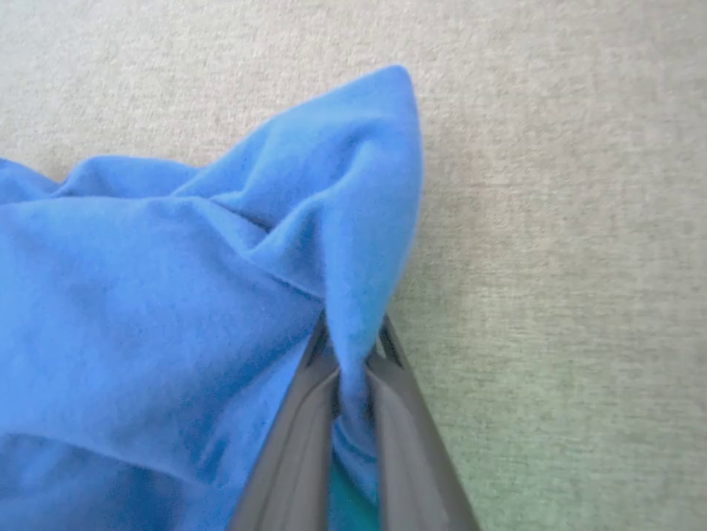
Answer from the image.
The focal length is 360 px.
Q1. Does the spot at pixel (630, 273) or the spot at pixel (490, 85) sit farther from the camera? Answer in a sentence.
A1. The spot at pixel (490, 85), it's more distant.

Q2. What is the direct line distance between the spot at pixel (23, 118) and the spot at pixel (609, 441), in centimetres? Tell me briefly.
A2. Straight line: 30.0 centimetres.

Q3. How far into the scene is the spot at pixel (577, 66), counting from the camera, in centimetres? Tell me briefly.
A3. Roughly 13.3 centimetres.

